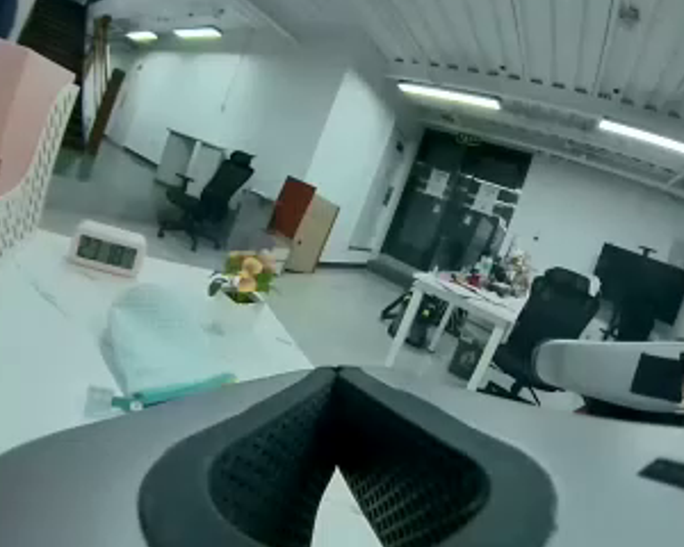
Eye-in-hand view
Operator: Depth ordering question: the point at (306, 78) in front of the pouch at (169, 343) relative to the camera? True or false?
Robot: false
Operator: i need the depth for the point at (153, 99)
Tell me briefly.
Robot: Maybe 4.47 m.
Operator: Estimate the distance between the camera and the point at (509, 67). Tell me briefly.
Robot: Roughly 2.82 m.
Operator: Estimate the camera's range to the point at (78, 399). Answer in a sentence.
Robot: It's about 0.30 m away.
